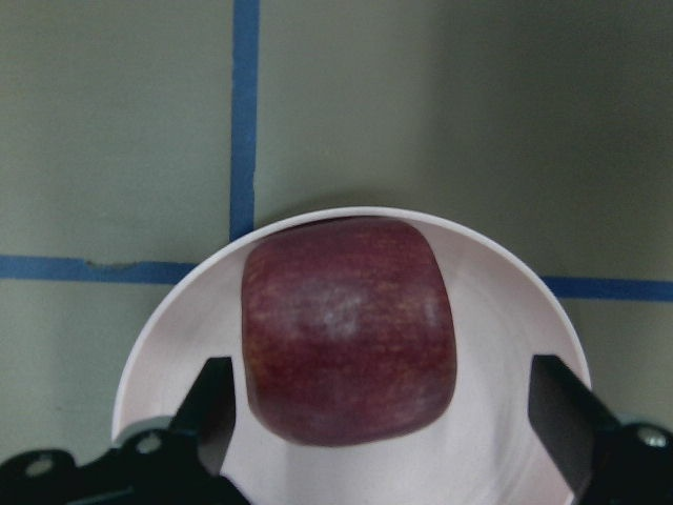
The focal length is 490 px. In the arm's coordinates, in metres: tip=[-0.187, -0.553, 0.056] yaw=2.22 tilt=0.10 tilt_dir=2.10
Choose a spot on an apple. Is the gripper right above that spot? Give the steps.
Apple: pixel (349, 341)
Where the gripper would land: (380, 370)
Offset right in the picture ≈ -0.011 m
Offset up in the picture ≈ 0.018 m
Picture right, in the arm's axes = (cos(yaw), sin(yaw)) = (cos(2.22), sin(2.22)) = (-0.605, 0.797)
Picture up, in the arm's axes = (-sin(yaw), cos(yaw)) = (-0.797, -0.605)
Move = offset right * picture right + offset up * picture up = -0.011 * (-0.605, 0.797) + 0.018 * (-0.797, -0.605) = (-0.008, -0.020) m
Target = tip + move = (-0.187, -0.553) + (-0.008, -0.020) = (-0.195, -0.573) m
Length of the move = sqrt((-0.008)^2 + (-0.020)^2) = 0.022 m
Lined up (within 0.02 m)? 0.022 >= 0.02, so no
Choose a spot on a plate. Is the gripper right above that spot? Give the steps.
Plate: pixel (480, 455)
Where the gripper would land: (380, 370)
Offset right in the picture ≈ 0.057 m
Offset up in the picture ≈ -0.076 m
Picture right, in the arm's axes = (cos(yaw), sin(yaw)) = (cos(2.22), sin(2.22)) = (-0.605, 0.797)
Picture up, in the arm's axes = (-sin(yaw), cos(yaw)) = (-0.797, -0.605)
Move = offset right * picture right + offset up * picture up = 0.057 * (-0.605, 0.797) + (-0.076) * (-0.797, -0.605) = (0.026, 0.091) m
Target = tip + move = (-0.187, -0.553) + (0.026, 0.091) = (-0.161, -0.462) m
Length of the move = sqrt(0.026^2 + 0.091^2) = 0.095 m
Lined up (within 0.02 m)? 0.095 >= 0.02, so no
